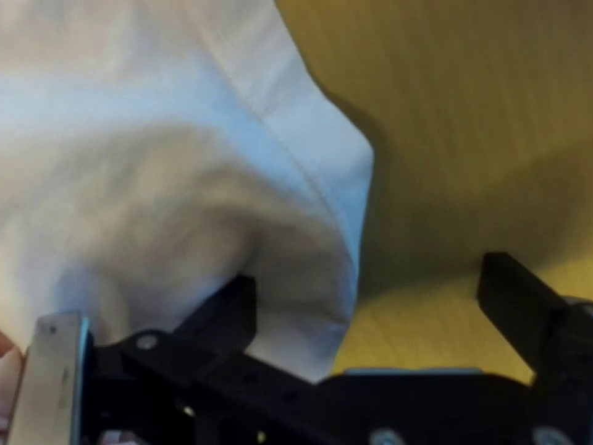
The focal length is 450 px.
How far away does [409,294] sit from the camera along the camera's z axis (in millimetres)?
166

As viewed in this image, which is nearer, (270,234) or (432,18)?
(432,18)

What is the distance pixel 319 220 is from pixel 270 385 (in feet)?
0.222

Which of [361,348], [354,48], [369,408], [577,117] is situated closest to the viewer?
[369,408]

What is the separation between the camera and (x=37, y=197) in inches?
5.35

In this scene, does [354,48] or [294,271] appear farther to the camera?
[294,271]

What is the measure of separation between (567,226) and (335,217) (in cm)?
8.8

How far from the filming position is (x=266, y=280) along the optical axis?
15.8 centimetres

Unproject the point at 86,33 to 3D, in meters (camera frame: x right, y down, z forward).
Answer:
(-0.058, -0.053, 0.125)

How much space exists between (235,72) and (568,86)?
0.334ft

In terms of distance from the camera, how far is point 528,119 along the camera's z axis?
0.144 meters

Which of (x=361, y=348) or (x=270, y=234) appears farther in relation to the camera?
(x=361, y=348)

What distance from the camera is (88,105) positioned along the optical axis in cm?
13.0

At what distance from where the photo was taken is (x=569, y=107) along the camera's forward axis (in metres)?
0.145

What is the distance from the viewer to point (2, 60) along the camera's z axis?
0.409 ft

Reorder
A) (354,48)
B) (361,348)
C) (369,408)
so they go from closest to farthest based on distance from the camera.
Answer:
(369,408), (354,48), (361,348)

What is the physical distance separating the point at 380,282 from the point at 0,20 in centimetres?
14.0

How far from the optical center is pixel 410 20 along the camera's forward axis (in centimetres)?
12.5

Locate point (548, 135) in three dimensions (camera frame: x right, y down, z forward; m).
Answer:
(0.080, -0.028, 0.148)

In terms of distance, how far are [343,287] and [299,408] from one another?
8.2 centimetres

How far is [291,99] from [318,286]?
64 mm

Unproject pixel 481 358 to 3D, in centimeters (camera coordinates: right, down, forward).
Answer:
(7.5, 5.5, 18.7)

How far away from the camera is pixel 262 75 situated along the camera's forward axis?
13.4 cm
